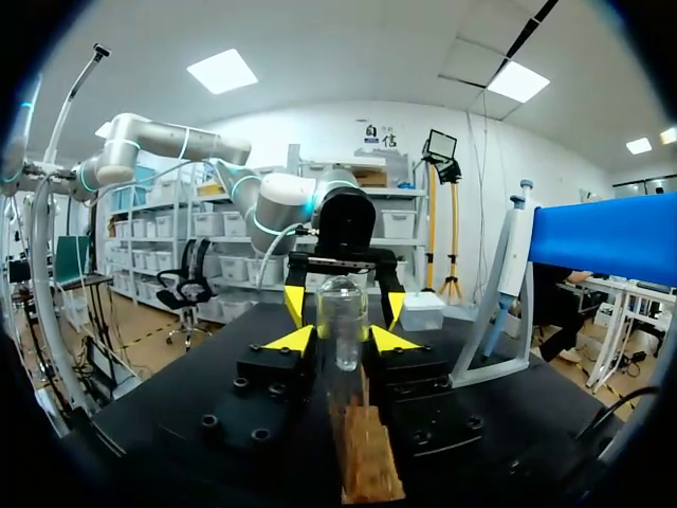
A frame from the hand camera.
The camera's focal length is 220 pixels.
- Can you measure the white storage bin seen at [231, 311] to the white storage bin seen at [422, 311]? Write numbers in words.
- one thousand nine hundred thirty-four millimetres
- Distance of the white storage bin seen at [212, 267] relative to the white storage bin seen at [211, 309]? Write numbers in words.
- four hundred fifty-five millimetres
